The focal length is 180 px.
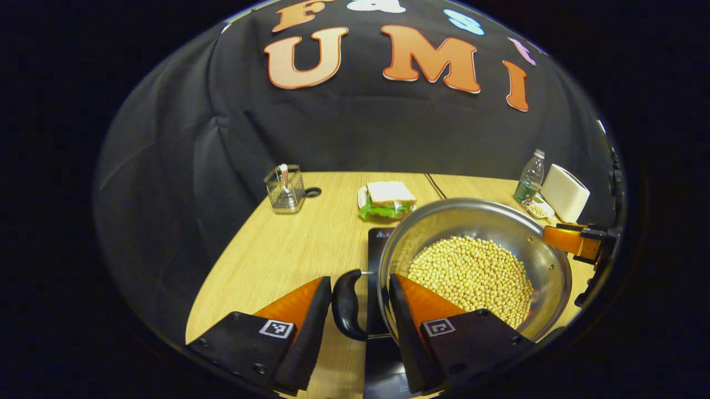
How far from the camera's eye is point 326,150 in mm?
584

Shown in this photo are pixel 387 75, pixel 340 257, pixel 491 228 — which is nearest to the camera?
pixel 491 228

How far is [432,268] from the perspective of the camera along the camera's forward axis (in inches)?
7.74

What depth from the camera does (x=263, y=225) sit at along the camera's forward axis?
1.287ft

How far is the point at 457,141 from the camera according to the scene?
51.4 cm

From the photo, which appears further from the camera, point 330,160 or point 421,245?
point 330,160

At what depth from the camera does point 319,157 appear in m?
0.602

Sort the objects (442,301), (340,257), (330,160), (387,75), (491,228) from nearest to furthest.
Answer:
1. (442,301)
2. (491,228)
3. (340,257)
4. (387,75)
5. (330,160)

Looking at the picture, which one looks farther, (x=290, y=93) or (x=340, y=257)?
(x=290, y=93)

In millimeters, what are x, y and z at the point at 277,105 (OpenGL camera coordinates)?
(-275, 384, -487)

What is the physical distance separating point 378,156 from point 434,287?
505 mm

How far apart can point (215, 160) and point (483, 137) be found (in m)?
1.124

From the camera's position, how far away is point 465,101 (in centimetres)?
41.4

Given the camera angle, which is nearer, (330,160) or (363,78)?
(363,78)

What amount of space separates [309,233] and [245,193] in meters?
0.617

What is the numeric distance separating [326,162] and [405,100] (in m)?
0.366

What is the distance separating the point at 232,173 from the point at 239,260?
0.624 metres

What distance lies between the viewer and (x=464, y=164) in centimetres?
56.5

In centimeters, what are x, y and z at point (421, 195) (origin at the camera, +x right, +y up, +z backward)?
(18.8, 2.1, -48.8)

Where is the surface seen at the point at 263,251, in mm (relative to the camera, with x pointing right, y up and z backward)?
(-193, -117, -317)

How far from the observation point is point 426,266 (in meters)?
0.200

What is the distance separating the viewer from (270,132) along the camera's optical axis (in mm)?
553

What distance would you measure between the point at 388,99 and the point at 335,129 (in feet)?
0.672
